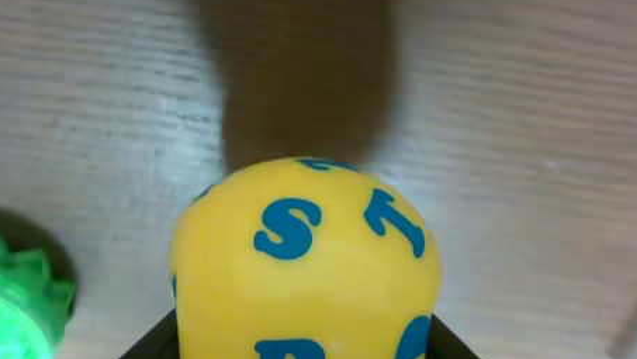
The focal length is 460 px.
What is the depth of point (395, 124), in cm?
12.9
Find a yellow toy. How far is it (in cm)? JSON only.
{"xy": [304, 287], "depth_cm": 6.5}
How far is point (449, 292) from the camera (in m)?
0.16
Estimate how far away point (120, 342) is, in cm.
17.5
